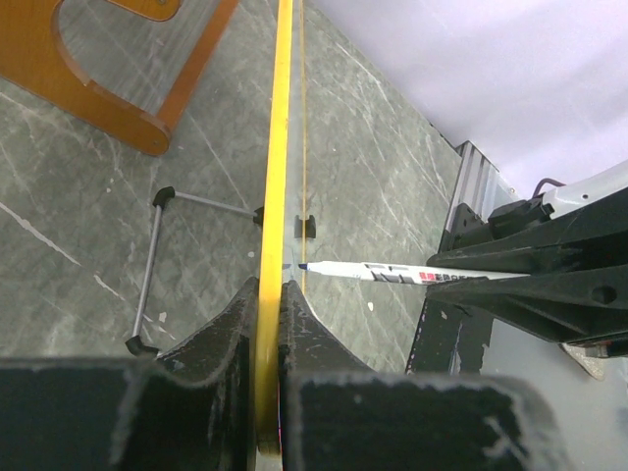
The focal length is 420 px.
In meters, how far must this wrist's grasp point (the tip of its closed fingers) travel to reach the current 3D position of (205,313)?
0.240

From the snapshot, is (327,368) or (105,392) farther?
(327,368)

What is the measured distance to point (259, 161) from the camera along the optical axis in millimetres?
486

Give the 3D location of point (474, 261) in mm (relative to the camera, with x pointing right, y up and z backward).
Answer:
(86, -14, -231)

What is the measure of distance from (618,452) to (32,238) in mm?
875

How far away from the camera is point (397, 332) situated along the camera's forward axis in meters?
0.508

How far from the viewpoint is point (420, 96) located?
820 millimetres

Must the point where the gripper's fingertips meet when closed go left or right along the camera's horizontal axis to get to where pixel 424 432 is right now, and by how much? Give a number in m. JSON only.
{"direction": "right", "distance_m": 0.022}

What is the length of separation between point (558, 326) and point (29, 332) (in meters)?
0.334

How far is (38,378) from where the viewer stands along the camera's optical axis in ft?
0.108

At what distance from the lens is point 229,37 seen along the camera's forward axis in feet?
1.781

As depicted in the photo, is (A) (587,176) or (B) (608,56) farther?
(A) (587,176)

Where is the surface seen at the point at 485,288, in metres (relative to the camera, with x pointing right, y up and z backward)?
(0.086, -0.027, -0.217)

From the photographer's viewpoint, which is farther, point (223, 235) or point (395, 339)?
point (395, 339)

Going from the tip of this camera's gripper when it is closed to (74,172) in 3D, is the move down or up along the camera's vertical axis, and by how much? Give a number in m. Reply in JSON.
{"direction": "up", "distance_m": 0.072}

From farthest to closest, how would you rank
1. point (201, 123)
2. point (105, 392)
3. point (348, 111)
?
point (348, 111) > point (201, 123) > point (105, 392)

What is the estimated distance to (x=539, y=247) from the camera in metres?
0.213

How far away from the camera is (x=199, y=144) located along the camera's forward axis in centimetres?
44.3

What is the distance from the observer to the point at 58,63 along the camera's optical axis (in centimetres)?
32.7

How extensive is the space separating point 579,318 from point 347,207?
351mm

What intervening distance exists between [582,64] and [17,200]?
2.595 ft

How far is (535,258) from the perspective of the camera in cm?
22.0

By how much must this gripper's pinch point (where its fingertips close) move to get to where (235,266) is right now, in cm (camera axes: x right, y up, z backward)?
(-6.3, -1.1, -25.8)

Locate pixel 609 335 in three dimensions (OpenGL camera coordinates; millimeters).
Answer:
(145, -49, -213)

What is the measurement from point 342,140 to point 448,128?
33.8cm

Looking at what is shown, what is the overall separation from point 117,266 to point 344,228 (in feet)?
0.903

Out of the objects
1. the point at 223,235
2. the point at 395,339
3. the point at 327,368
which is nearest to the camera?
the point at 327,368
